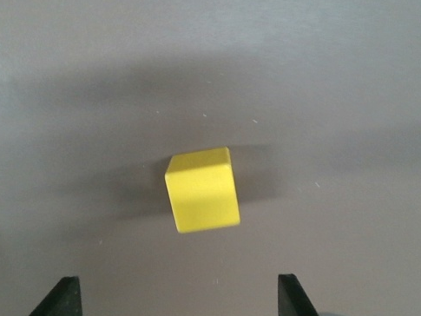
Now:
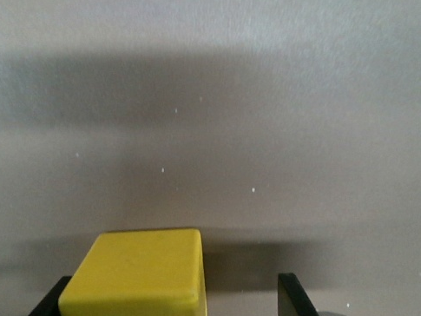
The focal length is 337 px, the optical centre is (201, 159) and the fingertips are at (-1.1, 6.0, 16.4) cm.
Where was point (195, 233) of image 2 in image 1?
[225, 149]
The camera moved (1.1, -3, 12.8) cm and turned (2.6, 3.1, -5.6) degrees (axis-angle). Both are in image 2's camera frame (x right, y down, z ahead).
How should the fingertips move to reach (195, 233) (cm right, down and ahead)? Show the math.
Match in image 1: (225, 149)
Lens distortion: small
Corrected for the turn = (225, 149) rotated by (-2.6, -3.1, 5.6) degrees = (207, 166)
Shift in y = 166 - 233 = -67 px
Pixels from centre = 166 - 159 = 7 px
Depth = (focal length * move down - pixels from centre * move ahead) / shift = (337 * (-3) - 7 * 12.8) / (-67) = (-1011 - 89.6) / (-67) = -1100.6 / (-67) = 16.4 cm
Right of the camera = (x - centre x) * depth / focal length = (195 - 201) * 16.4 / 337 = -0.3 cm
Down from the camera = (y - centre y) * depth / focal length = (233 - 159) * 16.4 / 337 = 3.6 cm
Offset = (right, down, depth) - fingertips = (-0.3, 3.6, 16.4) - (-1.1, 6.0, 16.4) = (0.8, -2.4, 0.0) cm
Between the fingers? no
